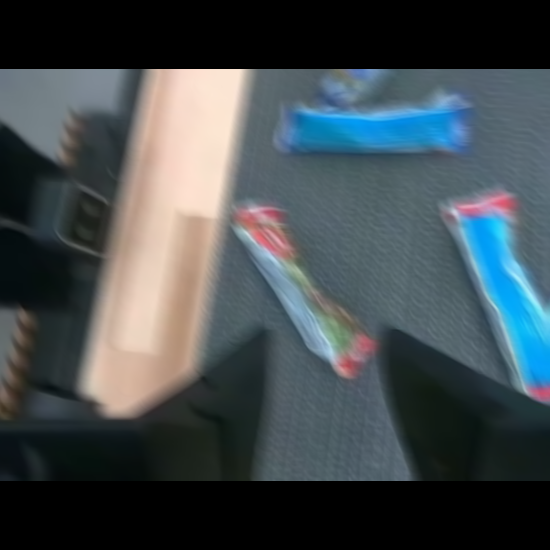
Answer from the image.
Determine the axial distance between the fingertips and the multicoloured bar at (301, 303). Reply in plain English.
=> Depth-wise, along the approach, the multicoloured bar at (301, 303) lies in front of the fingers by 13.2 centimeters.
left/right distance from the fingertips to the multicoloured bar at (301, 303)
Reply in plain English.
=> Lining my fingers up with the multicoloured bar at (301, 303) takes a sideways move of 0.4 centimeters to the left.
